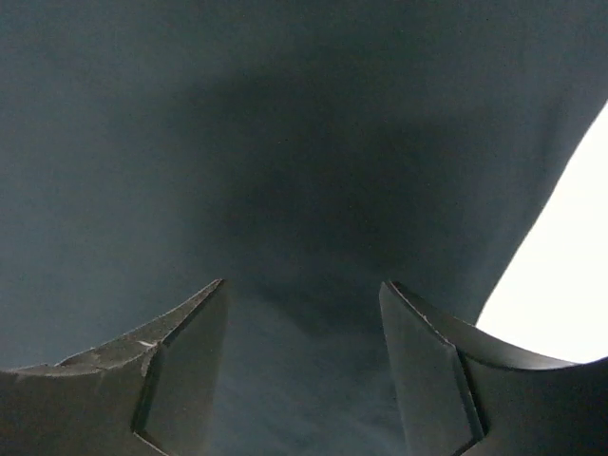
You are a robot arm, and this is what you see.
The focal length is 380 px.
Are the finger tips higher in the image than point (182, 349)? yes
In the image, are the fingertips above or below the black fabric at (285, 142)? below
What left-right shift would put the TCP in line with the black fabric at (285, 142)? 0.007 m to the left
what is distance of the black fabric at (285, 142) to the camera 0.148 m
